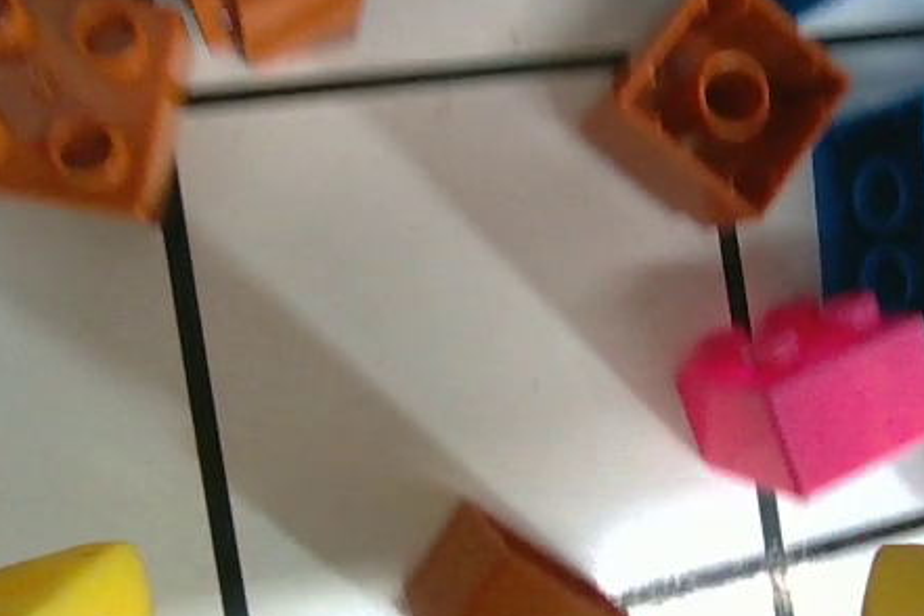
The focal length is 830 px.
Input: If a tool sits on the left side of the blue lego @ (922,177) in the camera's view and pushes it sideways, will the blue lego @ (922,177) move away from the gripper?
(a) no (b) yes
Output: b
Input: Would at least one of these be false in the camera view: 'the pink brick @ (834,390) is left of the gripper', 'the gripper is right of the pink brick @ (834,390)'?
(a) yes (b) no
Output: a
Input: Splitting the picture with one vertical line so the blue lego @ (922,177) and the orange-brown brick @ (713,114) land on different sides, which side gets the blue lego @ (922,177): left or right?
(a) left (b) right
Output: b
